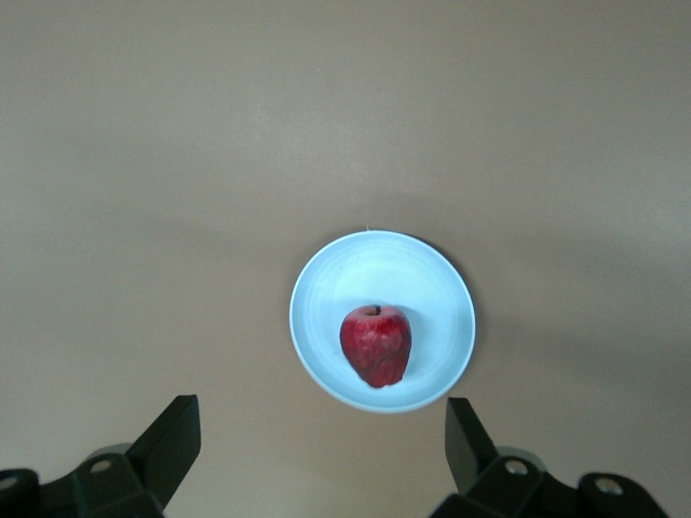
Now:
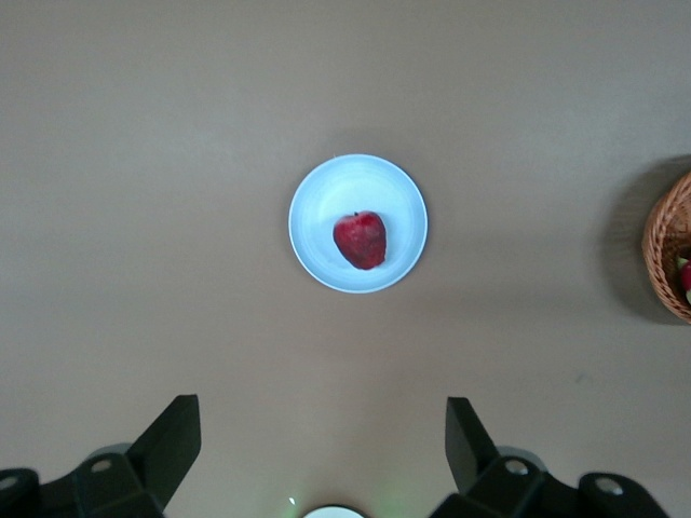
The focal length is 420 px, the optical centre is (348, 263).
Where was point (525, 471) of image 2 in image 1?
on the gripper
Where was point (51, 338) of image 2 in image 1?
[19, 346]
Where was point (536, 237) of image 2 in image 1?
[629, 402]
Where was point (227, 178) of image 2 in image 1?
[233, 219]
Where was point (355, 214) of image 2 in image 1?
[377, 310]
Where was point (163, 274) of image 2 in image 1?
[143, 312]
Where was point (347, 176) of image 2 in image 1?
[380, 254]
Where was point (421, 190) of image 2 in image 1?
[477, 295]
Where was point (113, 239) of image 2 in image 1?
[98, 257]
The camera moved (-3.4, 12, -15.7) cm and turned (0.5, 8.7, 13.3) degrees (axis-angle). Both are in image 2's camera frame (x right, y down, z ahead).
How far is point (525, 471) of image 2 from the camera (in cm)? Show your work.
Same point in image 1: it moves with the camera, so can't triangulate
Depth by eye ≈ 10.3 cm
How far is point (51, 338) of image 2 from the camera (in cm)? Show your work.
Same point in image 1: (19, 346)
Lens distortion: small
Without the rotation = (19, 346) rotated by (-0.5, -8.7, -13.3) degrees = (-65, 454)
Disparity in x = -65 - 51 = -116 px
Pixels from centre = -65 - 348 = -413 px
Depth = (focal length * move right - pixels from centre * move ahead) / disparity = (420 * (-3.4) - (-413) * (-15.7)) / (-116) = (-1428 - 6484.1) / (-116) = -7912.1 / (-116) = 68.2 cm
